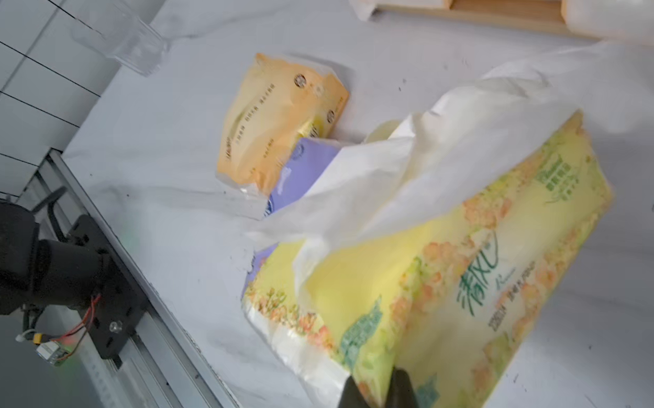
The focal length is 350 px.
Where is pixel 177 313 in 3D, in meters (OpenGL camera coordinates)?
(-0.148, -0.104, -0.392)

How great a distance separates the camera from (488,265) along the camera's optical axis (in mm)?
96

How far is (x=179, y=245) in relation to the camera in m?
0.424

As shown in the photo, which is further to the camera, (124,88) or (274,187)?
(124,88)

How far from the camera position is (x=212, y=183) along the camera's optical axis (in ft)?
1.411

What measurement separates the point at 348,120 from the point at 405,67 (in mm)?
74

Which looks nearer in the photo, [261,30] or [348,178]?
[348,178]

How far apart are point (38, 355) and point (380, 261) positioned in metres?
0.553

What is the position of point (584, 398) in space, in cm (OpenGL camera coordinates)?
(15.2, -10.7, -19.0)

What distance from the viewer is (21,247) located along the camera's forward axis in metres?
0.385

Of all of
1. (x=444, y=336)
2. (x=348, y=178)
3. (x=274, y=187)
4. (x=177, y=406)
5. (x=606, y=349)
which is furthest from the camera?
(x=177, y=406)

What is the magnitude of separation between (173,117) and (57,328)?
0.917ft

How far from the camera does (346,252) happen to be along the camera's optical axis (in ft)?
0.347

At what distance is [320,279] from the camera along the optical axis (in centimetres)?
10.3

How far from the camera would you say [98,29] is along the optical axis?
527 mm

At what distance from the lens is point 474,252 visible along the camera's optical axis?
0.312ft

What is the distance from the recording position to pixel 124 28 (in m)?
0.538

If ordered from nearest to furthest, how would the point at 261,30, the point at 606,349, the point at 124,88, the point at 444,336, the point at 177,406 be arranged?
the point at 444,336 → the point at 606,349 → the point at 177,406 → the point at 261,30 → the point at 124,88

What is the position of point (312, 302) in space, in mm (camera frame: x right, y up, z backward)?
(-3, -26, -102)

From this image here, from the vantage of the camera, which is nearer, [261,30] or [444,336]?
[444,336]

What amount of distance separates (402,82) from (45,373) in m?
0.511

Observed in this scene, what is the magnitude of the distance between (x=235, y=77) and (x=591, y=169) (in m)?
0.440

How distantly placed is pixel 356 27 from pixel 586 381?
0.367 metres
